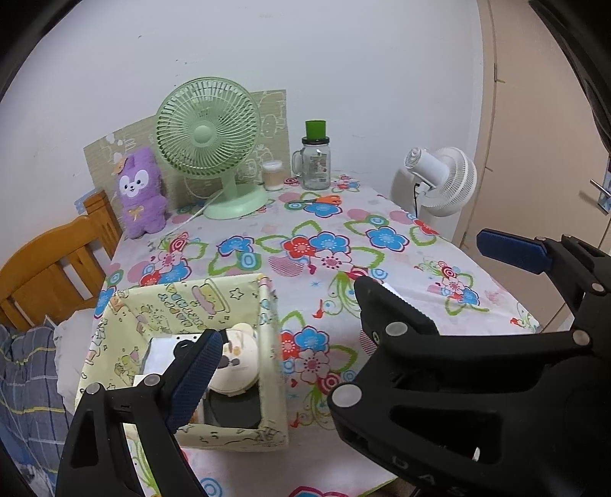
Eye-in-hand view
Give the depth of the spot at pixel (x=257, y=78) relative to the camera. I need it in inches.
It's roughly 18 inches from the lens.

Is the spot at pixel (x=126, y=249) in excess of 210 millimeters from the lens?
Yep

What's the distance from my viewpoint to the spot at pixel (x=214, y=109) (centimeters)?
Close to 33 centimeters.

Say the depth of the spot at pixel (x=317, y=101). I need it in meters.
The spot at pixel (x=317, y=101) sits about 0.57 meters away.

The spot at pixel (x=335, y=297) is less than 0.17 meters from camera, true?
Nope

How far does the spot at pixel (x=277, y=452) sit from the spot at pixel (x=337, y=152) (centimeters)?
78 centimeters

